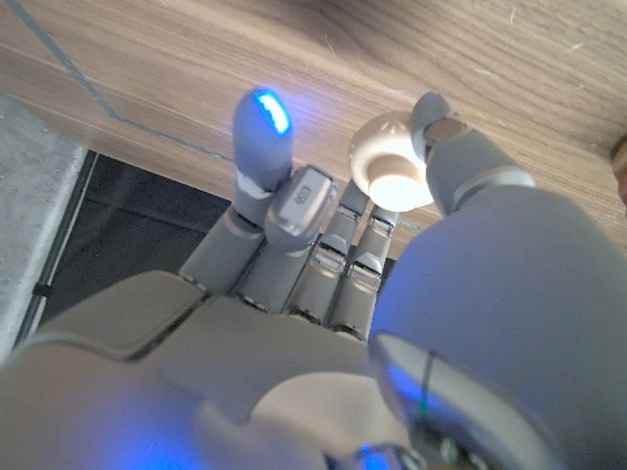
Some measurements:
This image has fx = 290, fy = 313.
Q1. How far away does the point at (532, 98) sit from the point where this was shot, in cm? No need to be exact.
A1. Maybe 20cm.

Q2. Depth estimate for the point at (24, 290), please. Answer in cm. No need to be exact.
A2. Its depth is about 66cm.

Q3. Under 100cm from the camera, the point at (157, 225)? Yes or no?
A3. yes

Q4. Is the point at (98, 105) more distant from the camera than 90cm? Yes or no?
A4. no

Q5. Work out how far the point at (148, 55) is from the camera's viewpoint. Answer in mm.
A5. I'd estimate 289mm.

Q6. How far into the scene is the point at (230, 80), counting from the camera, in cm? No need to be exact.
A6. I'd estimate 28cm.

